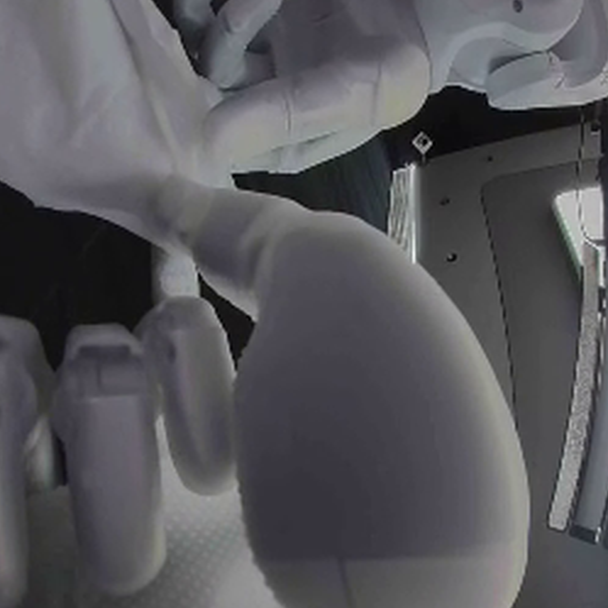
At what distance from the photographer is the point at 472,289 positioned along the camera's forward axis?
1.928 m

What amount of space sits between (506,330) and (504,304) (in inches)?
6.24

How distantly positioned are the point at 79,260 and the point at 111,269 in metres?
0.064

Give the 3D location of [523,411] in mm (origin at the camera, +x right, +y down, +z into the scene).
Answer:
(1068, 406, 1396)

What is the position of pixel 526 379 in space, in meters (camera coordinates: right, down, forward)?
(1.126, 0.300, 1.470)

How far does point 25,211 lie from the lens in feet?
1.192

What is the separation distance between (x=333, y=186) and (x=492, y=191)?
61.77 inches

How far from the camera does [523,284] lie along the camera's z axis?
5.800 ft

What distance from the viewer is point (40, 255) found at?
38.5 cm

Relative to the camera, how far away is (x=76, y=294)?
441 mm

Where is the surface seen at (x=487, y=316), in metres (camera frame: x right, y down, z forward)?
(1.060, 0.059, 1.774)

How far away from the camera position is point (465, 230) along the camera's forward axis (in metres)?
2.221

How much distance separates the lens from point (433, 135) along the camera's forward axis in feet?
9.178

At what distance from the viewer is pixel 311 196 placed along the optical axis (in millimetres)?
1270

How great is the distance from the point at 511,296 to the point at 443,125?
1562 millimetres

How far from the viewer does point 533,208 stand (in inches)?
79.59
